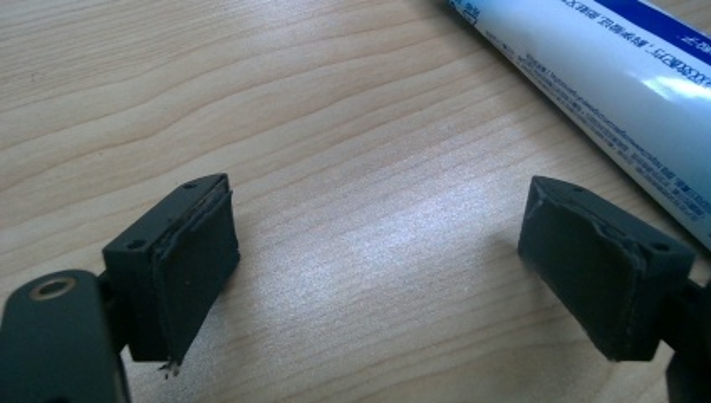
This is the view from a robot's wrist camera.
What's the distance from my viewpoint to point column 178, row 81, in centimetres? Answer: About 12.9 cm from the camera.
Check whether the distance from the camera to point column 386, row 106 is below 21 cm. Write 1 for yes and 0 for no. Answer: 1
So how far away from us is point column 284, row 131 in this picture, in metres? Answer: Estimated at 0.121 m.
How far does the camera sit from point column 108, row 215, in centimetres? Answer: Maybe 10.8 cm.
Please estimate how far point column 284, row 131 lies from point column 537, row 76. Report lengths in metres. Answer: Straight line: 0.087 m.
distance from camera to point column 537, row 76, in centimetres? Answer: About 12.2 cm.
